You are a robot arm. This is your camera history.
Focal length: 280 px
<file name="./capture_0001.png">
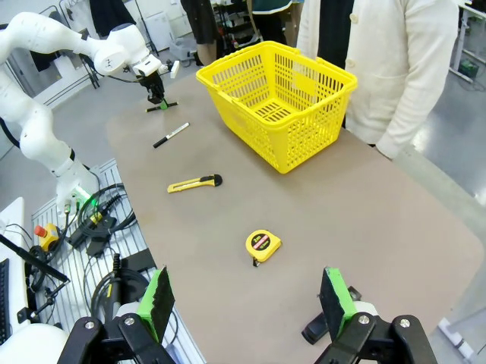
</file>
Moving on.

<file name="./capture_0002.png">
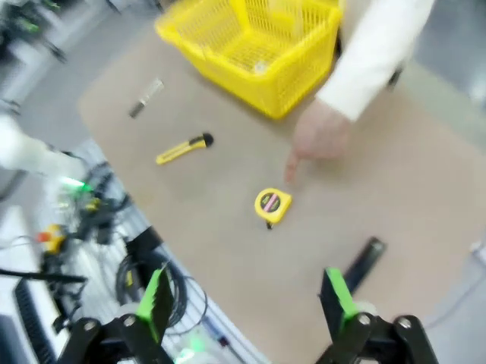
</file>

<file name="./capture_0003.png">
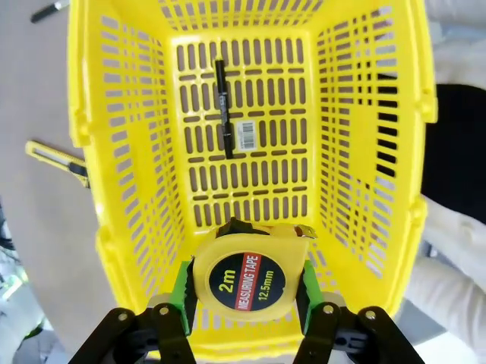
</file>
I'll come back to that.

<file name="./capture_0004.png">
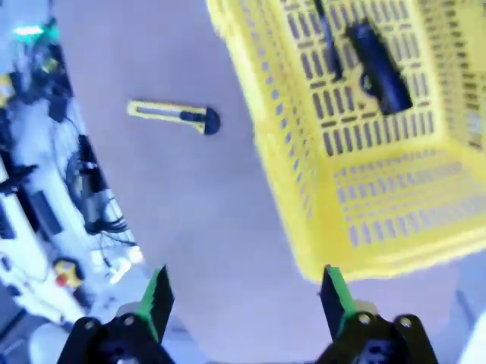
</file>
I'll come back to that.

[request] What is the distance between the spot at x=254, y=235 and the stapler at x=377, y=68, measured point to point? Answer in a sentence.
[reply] The actual distance between the spot at x=254, y=235 and the stapler at x=377, y=68 is close to 30.2 cm.
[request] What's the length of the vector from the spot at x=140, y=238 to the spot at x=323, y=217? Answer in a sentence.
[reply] The actual distance between the spot at x=140, y=238 and the spot at x=323, y=217 is close to 35.9 cm.
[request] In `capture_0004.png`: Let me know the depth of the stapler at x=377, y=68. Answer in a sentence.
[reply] The photo places the stapler at x=377, y=68 at a depth of 24.4 cm.
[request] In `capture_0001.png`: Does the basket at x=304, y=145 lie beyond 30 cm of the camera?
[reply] Yep
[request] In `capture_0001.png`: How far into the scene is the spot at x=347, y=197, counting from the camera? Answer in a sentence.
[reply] The estimated depth of the spot at x=347, y=197 from the camera is 58.2 cm.
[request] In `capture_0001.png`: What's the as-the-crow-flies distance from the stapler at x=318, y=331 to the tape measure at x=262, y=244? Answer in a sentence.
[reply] The distance from the stapler at x=318, y=331 to the tape measure at x=262, y=244 is 20.0 cm.
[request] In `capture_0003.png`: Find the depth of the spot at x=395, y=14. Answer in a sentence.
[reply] Measured from the camera, the spot at x=395, y=14 is 16.7 cm away.
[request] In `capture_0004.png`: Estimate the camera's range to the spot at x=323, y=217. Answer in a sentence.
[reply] Relative to the camera, the spot at x=323, y=217 sits at a depth of 26.1 cm.
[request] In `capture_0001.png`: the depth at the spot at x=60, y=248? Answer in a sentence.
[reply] The depth of the spot at x=60, y=248 is 83.0 cm.
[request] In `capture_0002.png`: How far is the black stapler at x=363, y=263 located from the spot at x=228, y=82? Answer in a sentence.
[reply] From the black stapler at x=363, y=263 to the spot at x=228, y=82 it is 44.0 cm.
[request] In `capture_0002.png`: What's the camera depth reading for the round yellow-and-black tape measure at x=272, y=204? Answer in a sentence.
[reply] The round yellow-and-black tape measure at x=272, y=204 has a depth from the camera of 49.9 cm.
